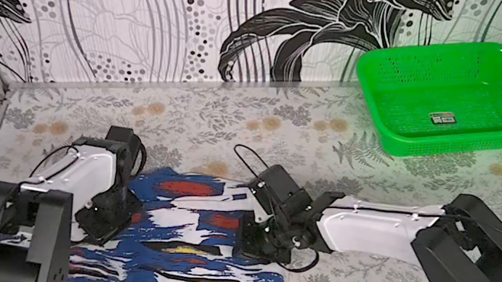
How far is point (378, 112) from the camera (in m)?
1.06
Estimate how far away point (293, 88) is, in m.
1.25
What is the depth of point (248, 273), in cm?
92.5
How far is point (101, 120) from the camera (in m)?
1.17
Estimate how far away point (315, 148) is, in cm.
112.7
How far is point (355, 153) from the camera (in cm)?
111.5
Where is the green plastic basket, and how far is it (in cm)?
(418, 104), 118.5 cm
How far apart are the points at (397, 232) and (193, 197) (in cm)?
50.3
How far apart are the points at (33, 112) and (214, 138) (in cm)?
41.6
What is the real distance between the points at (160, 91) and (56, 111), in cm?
23.8
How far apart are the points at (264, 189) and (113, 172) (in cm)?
22.4
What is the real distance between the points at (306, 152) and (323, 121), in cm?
9.7
